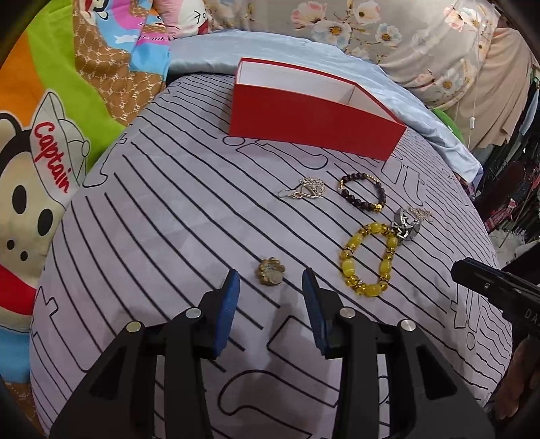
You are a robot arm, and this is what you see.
**Question:** From the camera, how far is the spot at (308, 244)?
Options: 16.1 cm | 34.8 cm | 23.7 cm | 11.0 cm
**Answer:** 16.1 cm

**Question:** Is the spot at (290, 397) at a shallower depth than the spot at (254, 206)?
Options: Yes | No
**Answer:** Yes

**Question:** Tell me how far into the scene the spot at (294, 156) sits, measured from the camera.
Options: 22.1 cm | 31.7 cm
**Answer:** 22.1 cm

**Question:** Work out whether the spot at (234, 157) or the spot at (262, 42) is the more distant one.
Options: the spot at (262, 42) | the spot at (234, 157)
**Answer:** the spot at (262, 42)

**Question:** I want to know how far the spot at (106, 313) is from the camera.
Options: 9.5 cm | 3.2 cm | 5.5 cm | 16.4 cm
**Answer:** 9.5 cm

**Question:** Judging from the image, how far is the spot at (254, 206) from the spot at (234, 157)?
Options: 2.4 cm | 10.3 cm | 3.9 cm | 6.3 cm
**Answer:** 6.3 cm

